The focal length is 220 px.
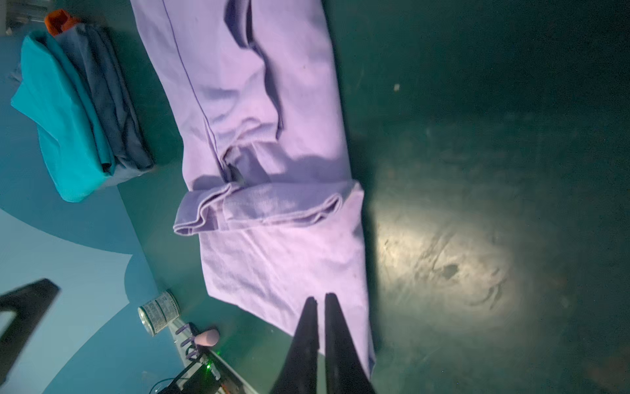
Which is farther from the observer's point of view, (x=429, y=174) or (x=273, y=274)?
(x=273, y=274)

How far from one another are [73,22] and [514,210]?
556 mm

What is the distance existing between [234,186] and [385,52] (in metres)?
0.15

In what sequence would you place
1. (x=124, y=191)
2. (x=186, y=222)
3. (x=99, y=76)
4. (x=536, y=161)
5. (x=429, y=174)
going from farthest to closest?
(x=124, y=191) > (x=99, y=76) > (x=186, y=222) > (x=429, y=174) > (x=536, y=161)

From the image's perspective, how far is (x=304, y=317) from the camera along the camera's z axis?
0.08 m

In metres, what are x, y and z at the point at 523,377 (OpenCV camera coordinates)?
(0.124, 0.109, 0.133)

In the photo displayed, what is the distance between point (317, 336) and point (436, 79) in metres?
0.12

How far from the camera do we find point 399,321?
17.2cm

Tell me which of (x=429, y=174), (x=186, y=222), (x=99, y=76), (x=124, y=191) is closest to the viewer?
(x=429, y=174)

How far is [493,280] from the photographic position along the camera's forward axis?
0.12 meters

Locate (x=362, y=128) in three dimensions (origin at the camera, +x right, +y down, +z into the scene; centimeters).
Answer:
(3.0, -3.4, 14.2)

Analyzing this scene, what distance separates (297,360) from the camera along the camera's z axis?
0.06 meters

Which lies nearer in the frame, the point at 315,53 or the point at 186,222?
the point at 315,53

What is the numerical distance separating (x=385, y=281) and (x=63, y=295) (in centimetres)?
75.6

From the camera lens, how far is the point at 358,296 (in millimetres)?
170

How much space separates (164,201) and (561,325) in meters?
0.47

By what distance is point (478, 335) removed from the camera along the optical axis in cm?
14.0

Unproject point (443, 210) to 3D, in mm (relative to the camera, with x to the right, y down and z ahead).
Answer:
(74, 14, 129)

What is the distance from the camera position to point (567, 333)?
0.372 ft

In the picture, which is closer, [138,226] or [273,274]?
[273,274]

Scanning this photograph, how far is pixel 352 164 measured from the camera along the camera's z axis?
154mm

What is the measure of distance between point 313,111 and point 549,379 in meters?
0.20

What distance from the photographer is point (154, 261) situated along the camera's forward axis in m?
0.56
